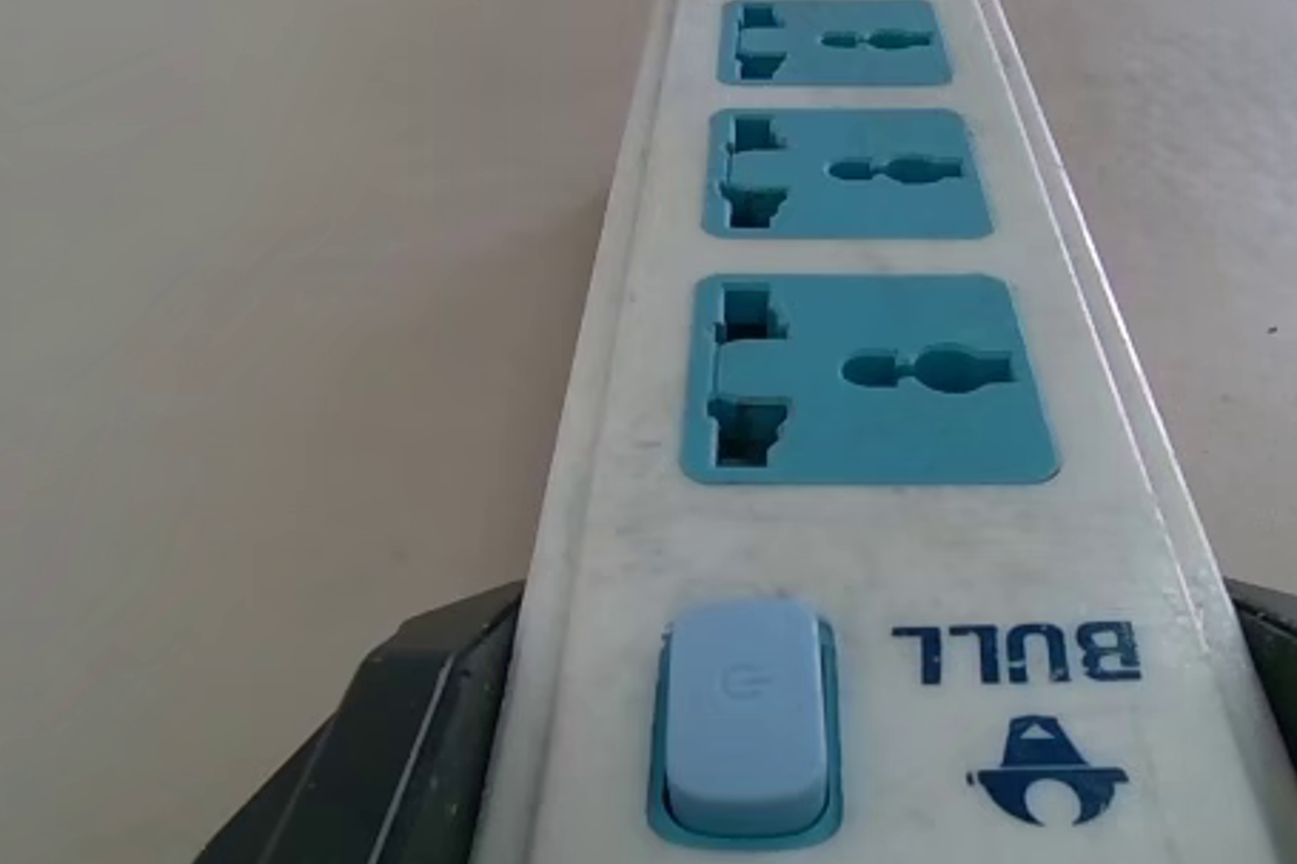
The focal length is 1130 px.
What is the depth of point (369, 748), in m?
0.070
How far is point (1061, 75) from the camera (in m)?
0.231
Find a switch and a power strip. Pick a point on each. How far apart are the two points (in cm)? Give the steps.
Switch: pixel (748, 745), depth ~ 7.4 cm
Power strip: pixel (902, 836), depth ~ 7.2 cm
Difference across the image ~ 1.1 cm
Depth difference = 7.4 - 7.2 = 0.2 cm
Total distance = sqrt(difference across the image**2 + depth difference**2) = sqrt(1.1**2 + 0.2**2) = 1.1 cm
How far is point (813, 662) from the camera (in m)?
0.079
